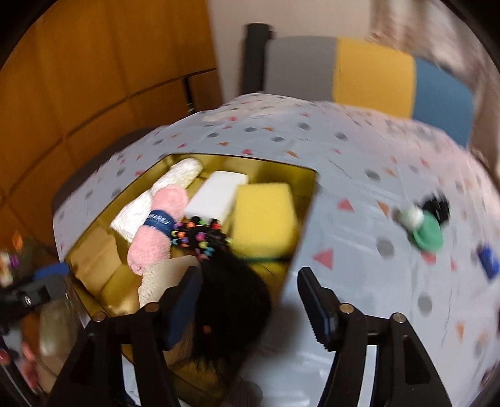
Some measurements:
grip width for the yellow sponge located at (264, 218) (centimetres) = 7
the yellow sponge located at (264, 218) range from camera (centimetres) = 21
